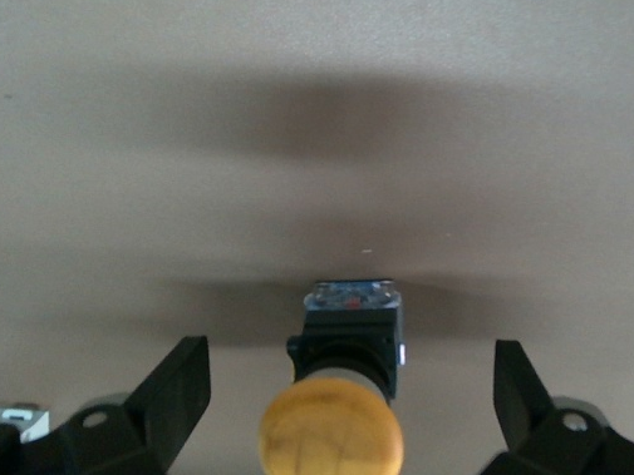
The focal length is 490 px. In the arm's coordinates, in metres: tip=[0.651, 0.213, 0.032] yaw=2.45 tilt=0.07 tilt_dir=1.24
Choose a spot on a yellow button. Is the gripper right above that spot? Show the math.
Yellow button: at (330, 433)
Going straight down, the gripper lands at: (356, 352)
Offset right in the picture ≈ -0.005 m
Offset up in the picture ≈ 0.001 m
Picture right, in the arm's axes = (cos(yaw), sin(yaw)) = (cos(2.45), sin(2.45)) = (-0.770, 0.638)
Picture up, in the arm's axes = (-sin(yaw), cos(yaw)) = (-0.638, -0.770)
Move = offset right × picture right + offset up × picture up = -0.005 × (-0.770, 0.638) + 0.001 × (-0.638, -0.770) = (0.003, -0.004) m
Goal = tip + move = (0.651, 0.213) + (0.003, -0.004) = (0.654, 0.209) m
Distance to move = √(0.003² + (-0.004)²) = 0.005 m
Lined up (within 0.02 m)? 0.005 < 0.02, so yes
